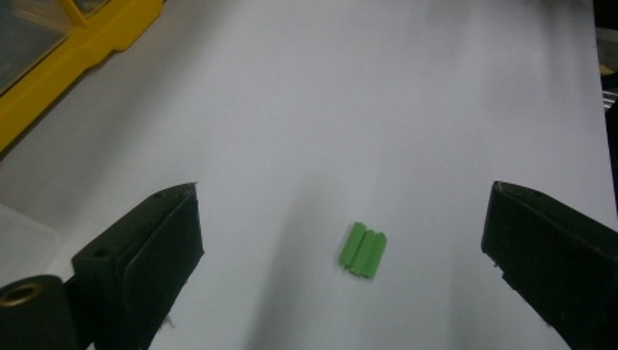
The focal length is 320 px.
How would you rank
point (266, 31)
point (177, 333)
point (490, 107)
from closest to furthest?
1. point (177, 333)
2. point (490, 107)
3. point (266, 31)

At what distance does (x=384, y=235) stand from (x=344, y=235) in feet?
0.070

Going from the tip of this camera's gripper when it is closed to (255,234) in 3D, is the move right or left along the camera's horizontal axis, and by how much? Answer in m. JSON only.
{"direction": "left", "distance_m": 0.039}

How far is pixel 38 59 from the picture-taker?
0.635ft

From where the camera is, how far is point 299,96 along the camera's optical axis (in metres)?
0.221

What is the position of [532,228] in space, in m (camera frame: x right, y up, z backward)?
(0.054, -0.013, -0.074)

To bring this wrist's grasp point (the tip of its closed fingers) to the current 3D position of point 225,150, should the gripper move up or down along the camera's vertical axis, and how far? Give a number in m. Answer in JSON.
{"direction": "up", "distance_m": 0.021}

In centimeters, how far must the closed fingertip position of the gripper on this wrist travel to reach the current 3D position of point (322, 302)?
7.3

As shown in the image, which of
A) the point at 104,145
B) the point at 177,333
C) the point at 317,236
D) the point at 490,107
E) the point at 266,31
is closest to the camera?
the point at 177,333

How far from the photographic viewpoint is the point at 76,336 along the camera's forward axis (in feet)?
0.169

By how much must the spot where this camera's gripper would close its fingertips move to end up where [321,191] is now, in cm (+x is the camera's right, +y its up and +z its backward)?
(-0.3, -0.4, -7.4)

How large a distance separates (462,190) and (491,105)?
7.9 centimetres

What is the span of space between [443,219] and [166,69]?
8.37 inches

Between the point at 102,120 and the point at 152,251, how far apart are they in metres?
0.177

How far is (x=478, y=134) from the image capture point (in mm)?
213

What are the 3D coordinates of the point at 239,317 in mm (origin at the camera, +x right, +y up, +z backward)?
(-33, -69, -152)

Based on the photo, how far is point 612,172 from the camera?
210 mm

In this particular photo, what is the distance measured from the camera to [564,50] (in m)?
0.258

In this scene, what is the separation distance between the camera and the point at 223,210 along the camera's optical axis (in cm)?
17.8

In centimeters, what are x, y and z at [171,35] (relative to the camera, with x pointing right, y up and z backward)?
(-10.7, 10.9, -24.5)

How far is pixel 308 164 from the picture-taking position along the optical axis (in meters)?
0.195

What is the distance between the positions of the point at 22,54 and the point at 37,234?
10.8 cm

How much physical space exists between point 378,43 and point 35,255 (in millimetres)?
263

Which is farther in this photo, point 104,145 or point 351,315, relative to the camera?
point 104,145

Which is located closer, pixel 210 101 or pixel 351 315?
pixel 351 315

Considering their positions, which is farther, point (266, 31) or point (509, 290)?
point (266, 31)

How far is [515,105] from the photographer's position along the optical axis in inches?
8.94
